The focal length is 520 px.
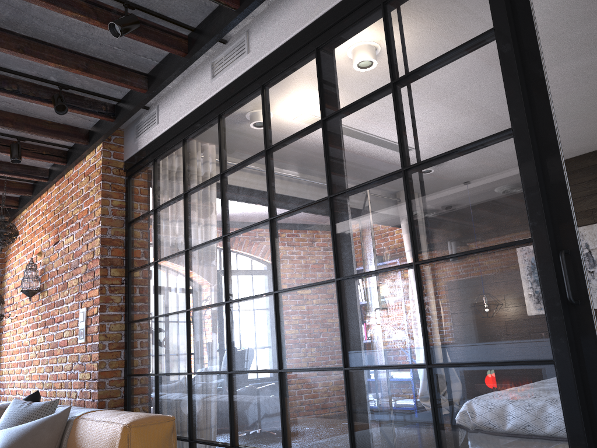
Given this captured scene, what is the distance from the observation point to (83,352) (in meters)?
3.86

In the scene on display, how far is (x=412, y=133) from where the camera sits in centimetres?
203

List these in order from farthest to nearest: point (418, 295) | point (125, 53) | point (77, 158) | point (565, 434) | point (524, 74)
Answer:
point (77, 158) > point (125, 53) > point (418, 295) > point (524, 74) > point (565, 434)

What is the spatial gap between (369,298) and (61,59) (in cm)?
228

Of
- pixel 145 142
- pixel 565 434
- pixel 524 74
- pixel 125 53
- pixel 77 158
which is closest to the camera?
pixel 565 434

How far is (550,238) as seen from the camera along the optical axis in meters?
1.59

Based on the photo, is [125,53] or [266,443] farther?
[125,53]

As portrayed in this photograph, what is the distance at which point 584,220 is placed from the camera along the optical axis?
5.48 m

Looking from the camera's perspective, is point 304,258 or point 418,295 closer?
point 418,295

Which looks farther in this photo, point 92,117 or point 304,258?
point 92,117

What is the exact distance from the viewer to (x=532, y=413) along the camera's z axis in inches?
62.3

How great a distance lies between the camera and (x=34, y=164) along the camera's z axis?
15.5 feet

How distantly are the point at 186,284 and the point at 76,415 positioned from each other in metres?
0.97

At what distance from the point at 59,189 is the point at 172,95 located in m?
1.83

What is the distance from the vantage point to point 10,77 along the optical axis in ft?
10.8

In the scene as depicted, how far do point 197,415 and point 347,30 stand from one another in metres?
2.23

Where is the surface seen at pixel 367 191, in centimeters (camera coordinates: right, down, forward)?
(29, -15, 218)

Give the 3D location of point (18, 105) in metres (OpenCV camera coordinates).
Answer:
(-1.99, -0.86, 3.67)

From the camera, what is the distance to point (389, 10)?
86.1 inches

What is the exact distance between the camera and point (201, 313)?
3.06 m

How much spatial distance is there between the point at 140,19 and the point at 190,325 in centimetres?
177

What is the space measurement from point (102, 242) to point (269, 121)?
183 centimetres

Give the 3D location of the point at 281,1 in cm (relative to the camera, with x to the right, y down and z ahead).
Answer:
(-9, -119, 272)
